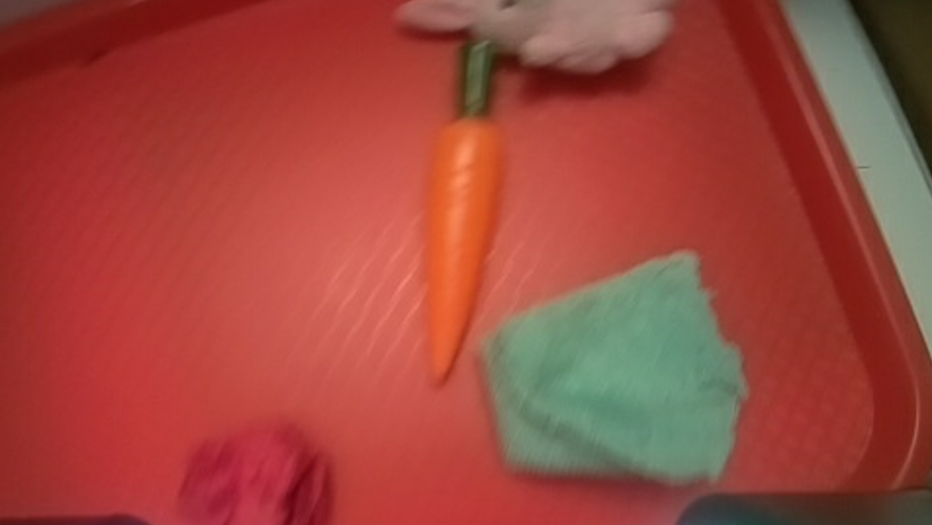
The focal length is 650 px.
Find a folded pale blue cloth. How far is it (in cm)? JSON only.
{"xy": [617, 371], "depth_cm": 23.4}
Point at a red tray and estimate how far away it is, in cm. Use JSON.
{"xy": [122, 230], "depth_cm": 26.8}
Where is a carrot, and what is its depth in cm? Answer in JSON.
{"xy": [465, 214], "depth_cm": 24.3}
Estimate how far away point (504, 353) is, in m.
0.23
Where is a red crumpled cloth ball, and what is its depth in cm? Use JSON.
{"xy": [257, 490], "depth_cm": 21.7}
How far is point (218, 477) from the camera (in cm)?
22.0
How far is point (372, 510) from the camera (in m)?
0.24
